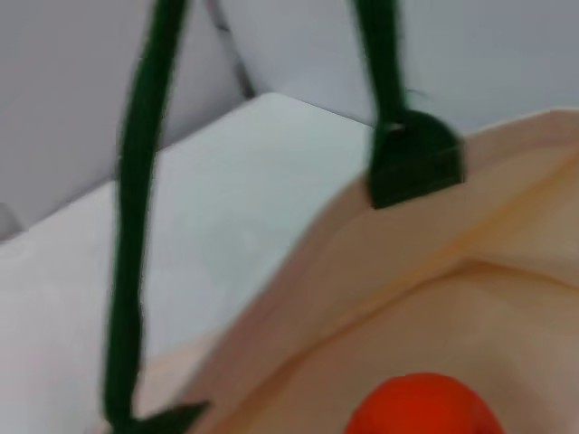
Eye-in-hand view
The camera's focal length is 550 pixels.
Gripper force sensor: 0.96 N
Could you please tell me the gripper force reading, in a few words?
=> It is 0.96 N.
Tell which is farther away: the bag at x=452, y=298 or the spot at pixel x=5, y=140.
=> the spot at pixel x=5, y=140
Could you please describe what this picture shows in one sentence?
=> Two dark green gripper fingers are held over an open, pale beige container that looks like a bag, with a smooth, rounded red-orange object inside it.
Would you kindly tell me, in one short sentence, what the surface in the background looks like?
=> It is a plain, pale white or light grey surface.
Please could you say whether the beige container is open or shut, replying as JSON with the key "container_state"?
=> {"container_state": "open"}
